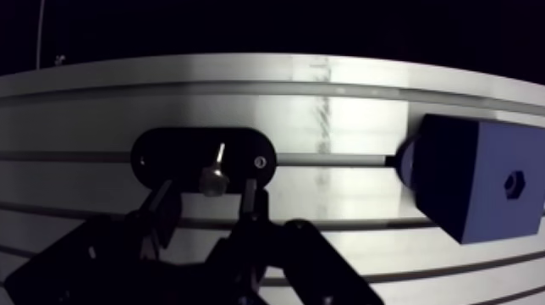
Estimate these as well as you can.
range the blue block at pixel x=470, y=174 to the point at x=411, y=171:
6.1cm
